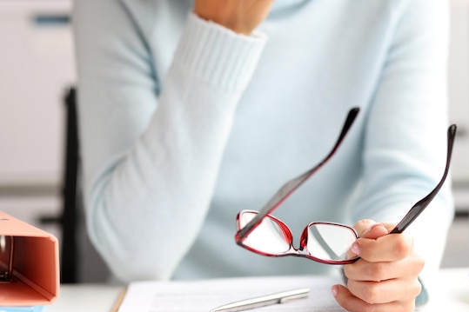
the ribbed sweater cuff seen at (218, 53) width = 0.08 metres
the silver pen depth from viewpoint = 0.90 metres
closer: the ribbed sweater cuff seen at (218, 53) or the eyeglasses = the eyeglasses
